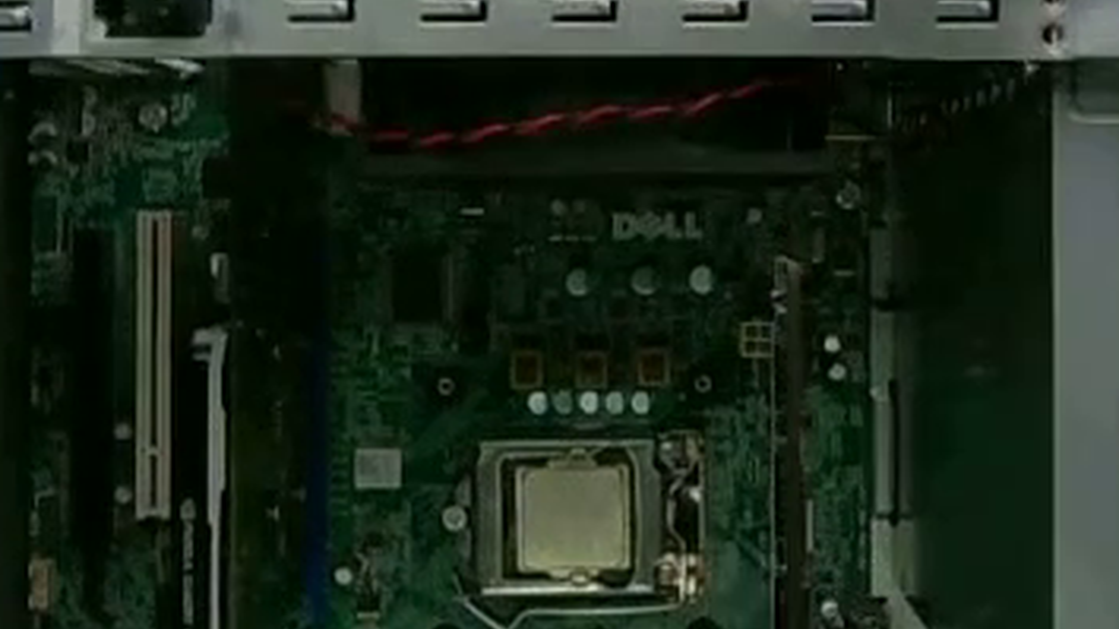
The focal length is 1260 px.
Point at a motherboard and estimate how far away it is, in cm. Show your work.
Location: (406, 447)
Edge pixels: (33, 505), (868, 518)
Apparent size = sqrt((868 - 33)^2 + (518 - 505)^2) = 835 px
Real size ≈ 24.0 cm
Distance = focal length * real size / apparent size = 1260 * 24.0 / 835 = 36.2 cm
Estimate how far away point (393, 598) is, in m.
0.36
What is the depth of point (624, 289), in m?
0.37
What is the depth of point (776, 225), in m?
0.37
